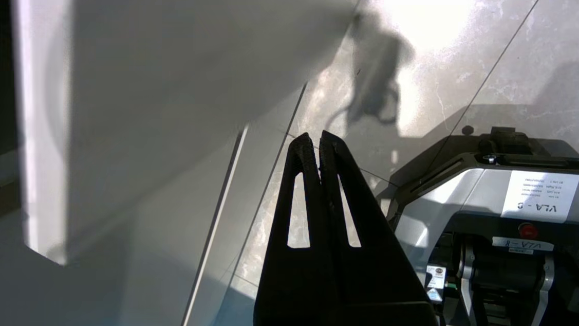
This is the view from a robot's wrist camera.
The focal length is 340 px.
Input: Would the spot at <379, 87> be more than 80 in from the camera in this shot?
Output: no
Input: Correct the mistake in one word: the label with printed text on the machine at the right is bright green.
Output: White
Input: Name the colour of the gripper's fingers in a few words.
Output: They are black.
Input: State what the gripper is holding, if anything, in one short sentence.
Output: The gripper is not holding anything.
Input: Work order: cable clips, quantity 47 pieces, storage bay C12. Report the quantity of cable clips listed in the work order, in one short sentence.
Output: The work order lists 47 pieces of cable clips.
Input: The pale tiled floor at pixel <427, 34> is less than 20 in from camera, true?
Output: no
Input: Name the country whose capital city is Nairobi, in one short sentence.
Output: Nairobi is the capital of Kenya.
